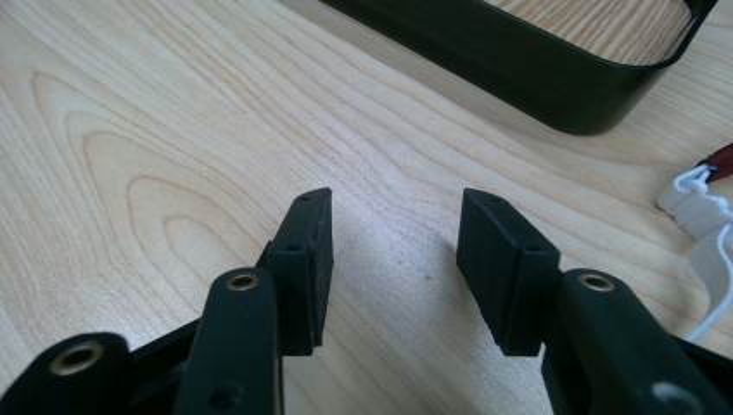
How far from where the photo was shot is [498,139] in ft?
0.434

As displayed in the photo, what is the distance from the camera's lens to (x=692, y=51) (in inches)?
6.17

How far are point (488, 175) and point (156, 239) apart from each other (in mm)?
106

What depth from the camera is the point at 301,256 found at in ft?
0.223

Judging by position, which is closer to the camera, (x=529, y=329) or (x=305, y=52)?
(x=529, y=329)

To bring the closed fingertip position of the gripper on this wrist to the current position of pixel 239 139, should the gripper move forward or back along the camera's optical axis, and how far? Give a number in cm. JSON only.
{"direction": "forward", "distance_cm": 2.0}

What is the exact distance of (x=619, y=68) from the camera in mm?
107

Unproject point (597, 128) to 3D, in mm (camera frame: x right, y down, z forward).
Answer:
(80, -27, 129)

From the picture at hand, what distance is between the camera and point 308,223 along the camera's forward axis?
78mm

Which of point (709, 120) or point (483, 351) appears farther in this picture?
point (709, 120)

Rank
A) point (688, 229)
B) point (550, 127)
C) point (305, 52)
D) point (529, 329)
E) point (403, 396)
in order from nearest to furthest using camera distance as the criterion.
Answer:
point (529, 329) < point (403, 396) < point (688, 229) < point (550, 127) < point (305, 52)

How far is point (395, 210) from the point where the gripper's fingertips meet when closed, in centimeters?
0.8

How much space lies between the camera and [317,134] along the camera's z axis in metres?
0.133

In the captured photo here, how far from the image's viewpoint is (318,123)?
0.136 metres

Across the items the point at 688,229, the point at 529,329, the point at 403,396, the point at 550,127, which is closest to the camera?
the point at 529,329

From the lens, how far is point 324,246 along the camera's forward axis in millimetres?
83

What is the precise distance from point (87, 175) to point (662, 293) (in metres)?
0.181

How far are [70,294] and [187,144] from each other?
0.057 meters

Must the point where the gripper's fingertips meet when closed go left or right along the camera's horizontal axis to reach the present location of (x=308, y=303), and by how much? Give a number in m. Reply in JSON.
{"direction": "left", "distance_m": 0.019}

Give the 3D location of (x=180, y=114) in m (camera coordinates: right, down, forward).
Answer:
(-0.068, -0.034, 0.138)

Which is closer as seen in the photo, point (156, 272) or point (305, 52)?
point (156, 272)

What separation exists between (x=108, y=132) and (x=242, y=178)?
5.6 centimetres

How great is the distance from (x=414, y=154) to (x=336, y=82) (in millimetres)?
46

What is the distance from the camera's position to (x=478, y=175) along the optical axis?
4.91 inches

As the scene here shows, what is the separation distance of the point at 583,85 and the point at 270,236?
0.107 m

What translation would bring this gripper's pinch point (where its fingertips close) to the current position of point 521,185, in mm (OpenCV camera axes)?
(42, -14, 10)

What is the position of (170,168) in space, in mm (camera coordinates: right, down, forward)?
(-66, -13, 126)
